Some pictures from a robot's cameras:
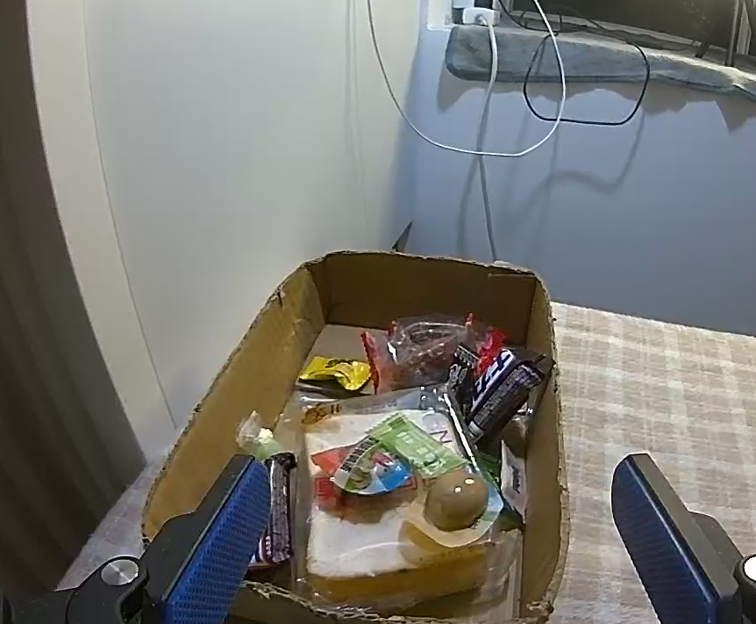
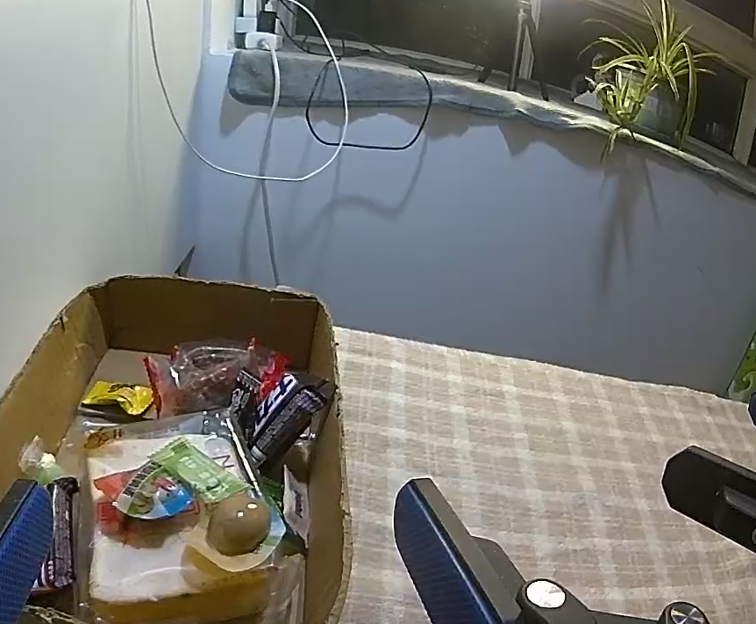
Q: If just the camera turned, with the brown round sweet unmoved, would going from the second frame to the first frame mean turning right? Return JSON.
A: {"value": "no"}
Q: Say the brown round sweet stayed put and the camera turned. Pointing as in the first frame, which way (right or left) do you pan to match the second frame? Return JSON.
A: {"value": "right"}
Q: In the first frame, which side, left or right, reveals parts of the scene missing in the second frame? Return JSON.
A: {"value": "left"}
